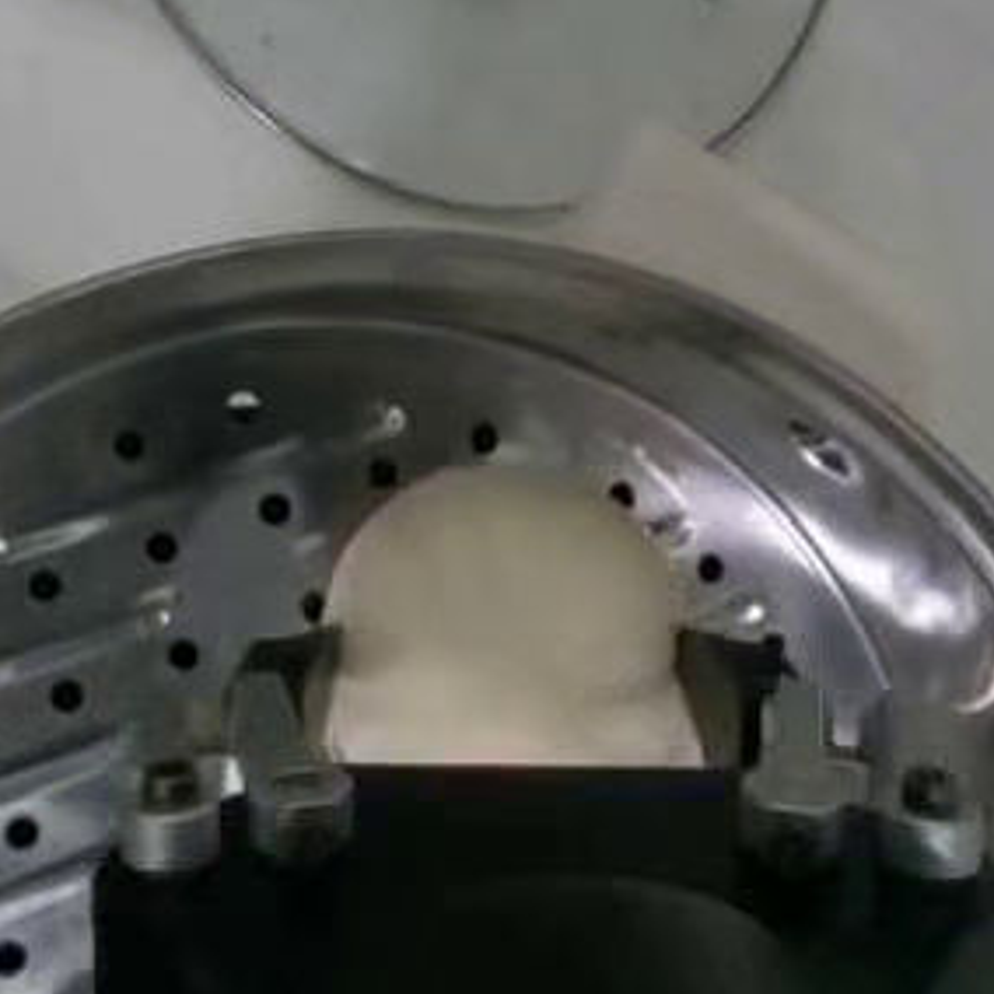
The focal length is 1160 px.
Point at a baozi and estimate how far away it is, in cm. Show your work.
Location: (509, 621)
Edges: (327, 616), (680, 616)
Size in the image = 680 − 327 = 353 px
Actual size ≈ 7.2 cm
Depth = focal length × actual size ÷ size in the image = 1160 × 7.2 ÷ 353 = 23.7 cm
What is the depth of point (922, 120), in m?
0.472
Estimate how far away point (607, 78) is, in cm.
43.7
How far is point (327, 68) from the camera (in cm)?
41.5
